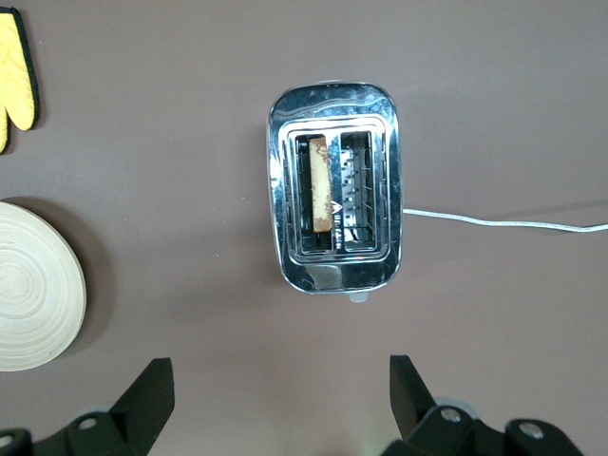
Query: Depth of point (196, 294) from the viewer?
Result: 65 cm
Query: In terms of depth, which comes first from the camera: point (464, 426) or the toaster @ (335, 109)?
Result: point (464, 426)
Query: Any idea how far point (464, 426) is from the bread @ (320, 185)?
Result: 34 cm
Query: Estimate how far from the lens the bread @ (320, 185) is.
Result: 43 cm
